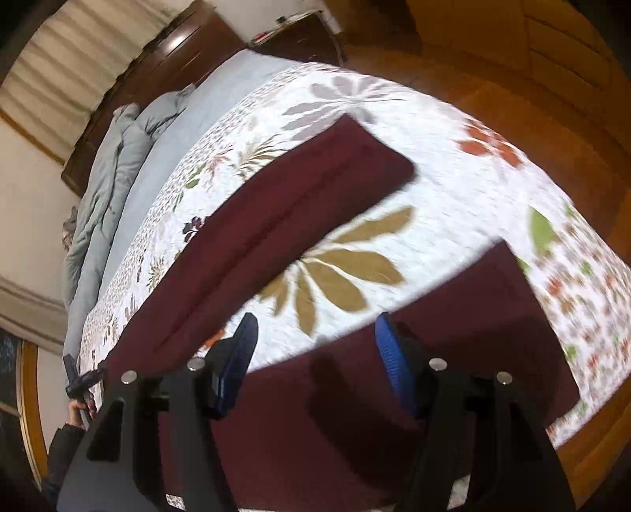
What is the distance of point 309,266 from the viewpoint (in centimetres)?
20.5

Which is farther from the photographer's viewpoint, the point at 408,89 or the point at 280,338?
the point at 408,89

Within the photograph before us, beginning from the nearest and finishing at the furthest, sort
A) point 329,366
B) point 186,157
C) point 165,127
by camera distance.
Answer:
point 329,366 → point 186,157 → point 165,127

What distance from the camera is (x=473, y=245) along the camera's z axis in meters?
0.145

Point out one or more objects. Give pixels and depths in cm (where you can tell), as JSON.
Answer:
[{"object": "dark nightstand", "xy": [299, 35]}, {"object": "white floral bedspread", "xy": [453, 220], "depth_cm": 16.0}, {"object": "dark wooden headboard", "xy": [165, 59]}, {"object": "dark maroon pants", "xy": [275, 220], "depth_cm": 24.0}]

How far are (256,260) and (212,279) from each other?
66 mm

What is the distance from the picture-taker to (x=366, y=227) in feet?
0.629

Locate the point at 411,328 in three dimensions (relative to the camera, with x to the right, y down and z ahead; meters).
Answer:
(0.062, 0.044, 0.144)

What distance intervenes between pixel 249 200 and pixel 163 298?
0.667 ft

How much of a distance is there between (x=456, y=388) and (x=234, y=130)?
1.667ft

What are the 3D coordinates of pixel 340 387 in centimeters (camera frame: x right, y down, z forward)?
(1.7, 8.9, 15.3)

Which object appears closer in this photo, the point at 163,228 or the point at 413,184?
the point at 413,184

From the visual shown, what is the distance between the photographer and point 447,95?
0.808m

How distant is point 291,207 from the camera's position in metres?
0.236

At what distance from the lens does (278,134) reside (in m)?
0.320

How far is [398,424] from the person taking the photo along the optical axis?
0.412 ft

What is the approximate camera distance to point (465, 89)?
767 mm

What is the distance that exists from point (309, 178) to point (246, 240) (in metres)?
0.093
